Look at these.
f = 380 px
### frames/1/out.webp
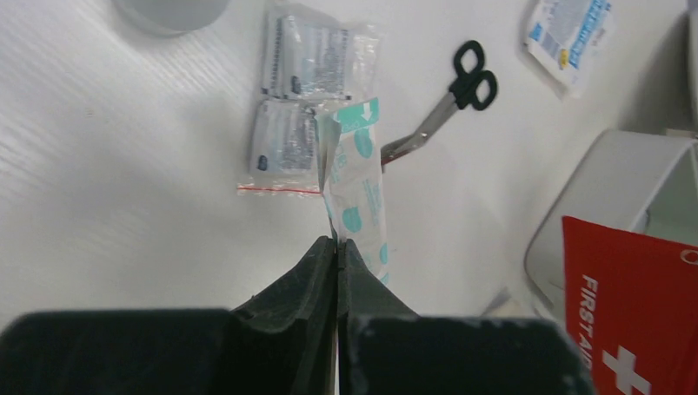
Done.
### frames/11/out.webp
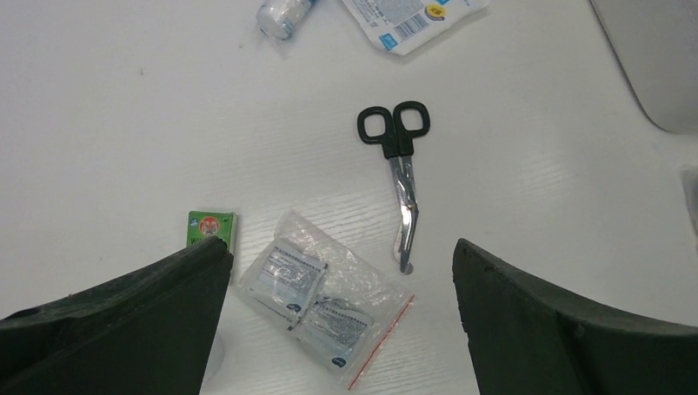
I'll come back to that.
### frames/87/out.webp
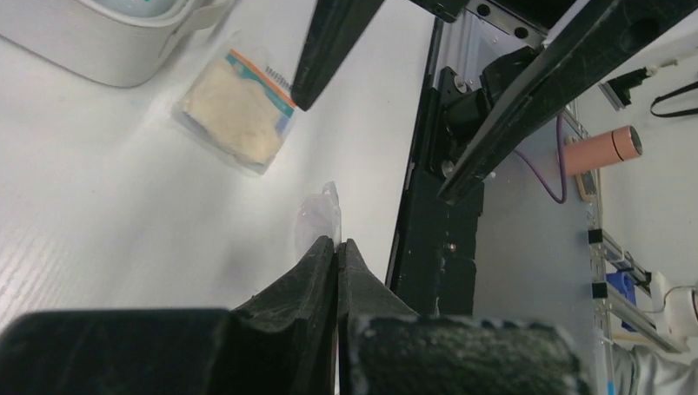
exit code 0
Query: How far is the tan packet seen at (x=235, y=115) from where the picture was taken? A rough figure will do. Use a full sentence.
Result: The picture puts the tan packet seen at (x=235, y=115) at a depth of 33 cm.
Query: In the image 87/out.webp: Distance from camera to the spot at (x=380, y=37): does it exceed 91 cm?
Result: No.
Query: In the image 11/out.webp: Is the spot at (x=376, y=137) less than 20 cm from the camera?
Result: No.
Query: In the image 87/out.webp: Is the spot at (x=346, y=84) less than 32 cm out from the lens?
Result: No.
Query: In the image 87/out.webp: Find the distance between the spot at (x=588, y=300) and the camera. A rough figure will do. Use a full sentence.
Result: The spot at (x=588, y=300) appears at a camera distance of 71 cm.
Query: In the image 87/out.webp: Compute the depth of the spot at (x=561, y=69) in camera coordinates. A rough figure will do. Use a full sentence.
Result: From where the picture was taken, the spot at (x=561, y=69) is about 12 cm away.
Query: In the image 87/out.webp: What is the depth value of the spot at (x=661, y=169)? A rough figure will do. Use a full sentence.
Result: The spot at (x=661, y=169) has a depth from the camera of 210 cm.
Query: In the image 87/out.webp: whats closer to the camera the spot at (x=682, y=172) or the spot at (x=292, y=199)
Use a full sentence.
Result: Depth-wise, of the spot at (x=682, y=172) and the spot at (x=292, y=199), the nearer is the spot at (x=292, y=199).
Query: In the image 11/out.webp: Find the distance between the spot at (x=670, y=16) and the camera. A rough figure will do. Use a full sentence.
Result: The distance from the camera to the spot at (x=670, y=16) is 28 cm.
